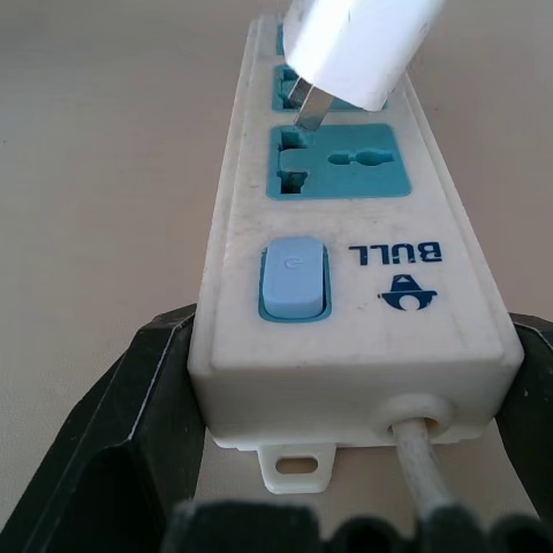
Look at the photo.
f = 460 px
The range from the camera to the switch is 8.0 cm.
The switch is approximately 1.1 cm in width.
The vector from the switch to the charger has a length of 4.8 cm.
